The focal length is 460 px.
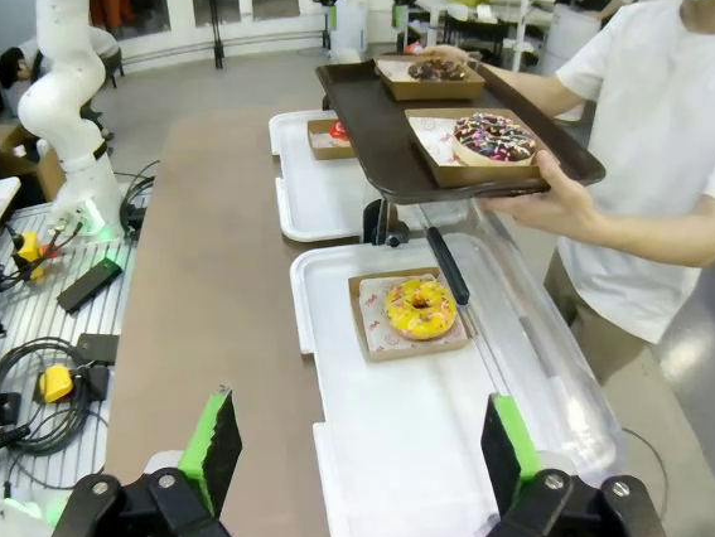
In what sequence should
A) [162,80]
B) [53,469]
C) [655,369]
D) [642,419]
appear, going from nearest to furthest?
1. [53,469]
2. [642,419]
3. [655,369]
4. [162,80]

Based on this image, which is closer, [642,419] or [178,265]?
[178,265]

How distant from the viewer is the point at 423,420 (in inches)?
19.80

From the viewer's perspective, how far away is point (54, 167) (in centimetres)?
225.5

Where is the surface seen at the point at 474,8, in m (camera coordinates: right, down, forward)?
(0.774, -1.695, 2.599)

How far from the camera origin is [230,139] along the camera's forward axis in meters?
0.976

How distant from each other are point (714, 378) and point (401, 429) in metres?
1.870

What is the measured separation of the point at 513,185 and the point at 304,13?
13.722 feet

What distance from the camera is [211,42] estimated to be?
12.569 feet

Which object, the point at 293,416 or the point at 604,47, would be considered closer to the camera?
the point at 293,416

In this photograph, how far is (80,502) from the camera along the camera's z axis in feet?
0.264

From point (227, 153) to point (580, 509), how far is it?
0.955m

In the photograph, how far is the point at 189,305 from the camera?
24.81 inches

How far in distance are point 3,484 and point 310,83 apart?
3349 mm

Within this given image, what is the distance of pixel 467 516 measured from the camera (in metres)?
0.417

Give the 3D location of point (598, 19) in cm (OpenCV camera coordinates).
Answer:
(163.2, -167.9, 247.7)

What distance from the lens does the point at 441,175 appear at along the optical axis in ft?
1.457

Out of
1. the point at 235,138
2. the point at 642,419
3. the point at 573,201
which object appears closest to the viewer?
the point at 573,201

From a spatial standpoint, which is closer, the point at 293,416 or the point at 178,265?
the point at 293,416

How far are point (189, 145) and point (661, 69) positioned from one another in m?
0.926

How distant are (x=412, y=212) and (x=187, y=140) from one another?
22.22 inches

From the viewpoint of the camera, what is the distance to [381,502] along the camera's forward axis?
43.2 cm

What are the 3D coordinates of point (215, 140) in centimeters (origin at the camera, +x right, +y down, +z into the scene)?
(-31.9, -29.0, 97.6)
